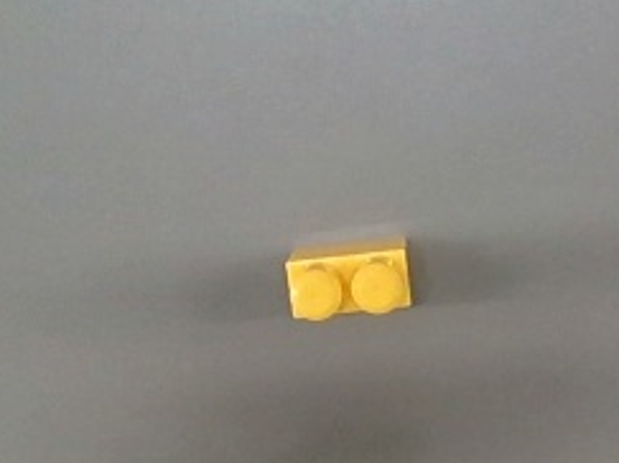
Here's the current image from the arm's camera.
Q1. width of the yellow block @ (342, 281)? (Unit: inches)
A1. Looks like 1.3 inches.

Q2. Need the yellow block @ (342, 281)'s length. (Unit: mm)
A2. Estimated 63 millimetres.

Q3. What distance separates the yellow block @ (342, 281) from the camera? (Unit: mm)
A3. 519 millimetres from the camera.

